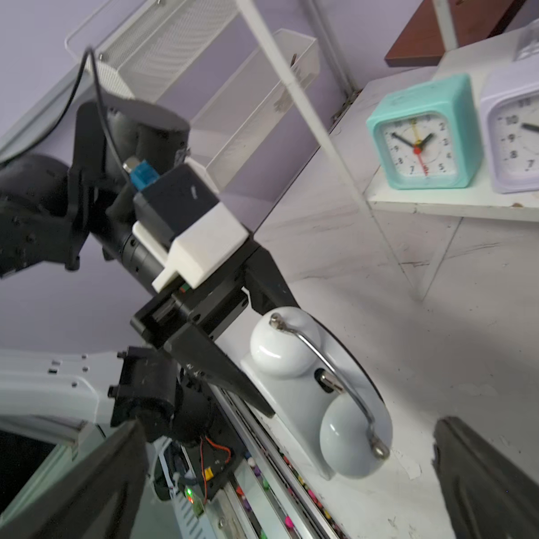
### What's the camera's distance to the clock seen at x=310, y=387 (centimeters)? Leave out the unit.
15

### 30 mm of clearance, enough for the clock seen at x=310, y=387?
no

